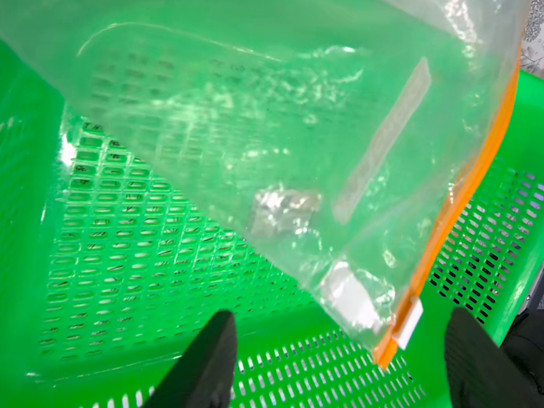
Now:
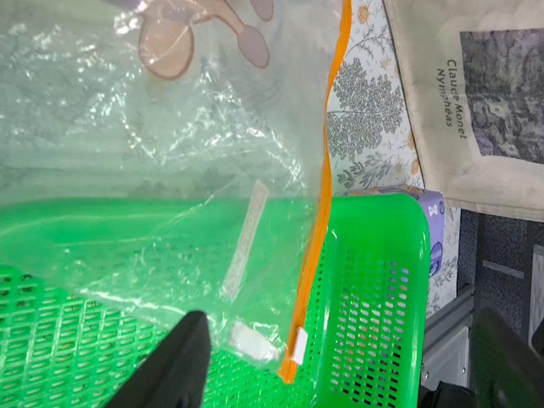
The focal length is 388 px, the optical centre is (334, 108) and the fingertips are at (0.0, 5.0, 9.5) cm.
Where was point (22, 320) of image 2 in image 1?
[155, 110]
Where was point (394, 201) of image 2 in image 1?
out of view
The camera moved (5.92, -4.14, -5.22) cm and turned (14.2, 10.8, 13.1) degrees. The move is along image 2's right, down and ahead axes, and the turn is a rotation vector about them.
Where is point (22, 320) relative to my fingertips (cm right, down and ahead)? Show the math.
Match in image 1: (155, 110)
Lens distortion: small, but non-square pixels can throw off triangulation
Depth by eye ≈ 21.5 cm
Right of the camera ≈ -17.4 cm
Down from the camera ≈ 11.1 cm
From the fingertips = (right, down, depth) - fingertips = (-17.4, 11.1, 21.5) - (0.0, 5.0, 9.5) = (-17.4, 6.1, 12.0) cm
Would closing now pinch that exact spot? no
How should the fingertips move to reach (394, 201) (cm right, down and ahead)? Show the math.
Match in image 1: out of view, so can't triangulate
Depth by eye ≈ 33.1 cm
Right of the camera ≈ 5.1 cm
Down from the camera ≈ 7.5 cm
From the fingertips = (right, down, depth) - fingertips = (5.1, 7.5, 33.1) - (0.0, 5.0, 9.5) = (5.1, 2.5, 23.6) cm
Would closing now pinch that exact spot? no
